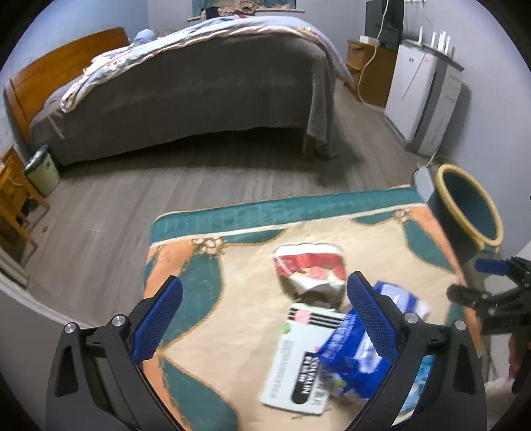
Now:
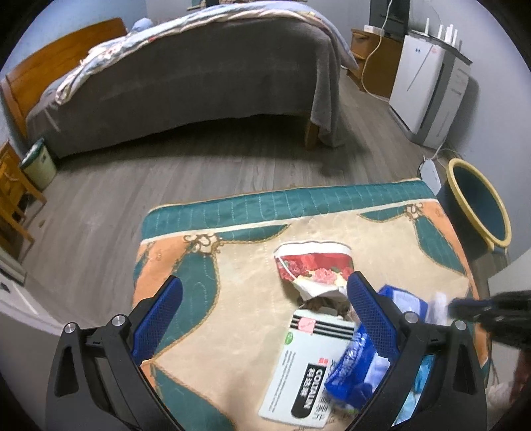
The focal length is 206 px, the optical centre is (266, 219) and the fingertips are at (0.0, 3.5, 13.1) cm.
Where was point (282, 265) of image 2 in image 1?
[280, 264]
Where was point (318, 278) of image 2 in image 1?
[312, 274]
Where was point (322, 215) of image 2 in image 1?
[316, 220]
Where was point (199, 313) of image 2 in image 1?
[205, 308]
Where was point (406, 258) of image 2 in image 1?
[395, 258]
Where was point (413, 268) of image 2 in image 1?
[402, 267]
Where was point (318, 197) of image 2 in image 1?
[312, 204]
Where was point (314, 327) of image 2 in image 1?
[309, 318]
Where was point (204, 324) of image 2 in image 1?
[210, 317]
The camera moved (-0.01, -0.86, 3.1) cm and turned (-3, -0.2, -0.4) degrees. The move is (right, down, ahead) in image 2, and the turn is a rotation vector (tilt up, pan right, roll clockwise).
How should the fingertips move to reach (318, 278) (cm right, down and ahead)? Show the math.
Same point in image 1: (312, 274)
Lens distortion: small
Without the rotation = (312, 274) rotated by (3, 0.2, 0.4) degrees = (312, 263)
Disparity in y = 263 - 278 = -15 px
Pixels from centre = 263 - 219 = 44 px
Depth = (focal length * move down - pixels from centre * move ahead) / disparity = (206 * (-0.86) - 44 * 3.1) / (-15) = (-177.16 - 136.4) / (-15) = -313.56 / (-15) = 20.9 cm
Right of the camera ≈ 5.6 cm
Down from the camera ≈ 6.3 cm
Offset = (right, down, depth) - fingertips = (5.6, 6.3, 20.9) - (0.0, 3.5, 13.1) = (5.6, 2.8, 7.8) cm
If I closed now, would that point be between the fingertips? no
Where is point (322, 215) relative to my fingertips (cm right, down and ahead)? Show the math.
Same point in image 1: (316, 220)
Lens distortion: small
Without the rotation = (316, 220) rotated by (3, 0.2, 0.4) degrees = (317, 210)
Disparity in x = 317 - 322 = -5 px, too small to triangulate
Depth ≈ 27.4 cm
Right of the camera ≈ 7.7 cm
Down from the camera ≈ -0.5 cm
Offset = (right, down, depth) - fingertips = (7.7, -0.5, 27.4) - (0.0, 3.5, 13.1) = (7.7, -4.0, 14.3) cm
If I closed now, would that point be between the fingertips? no
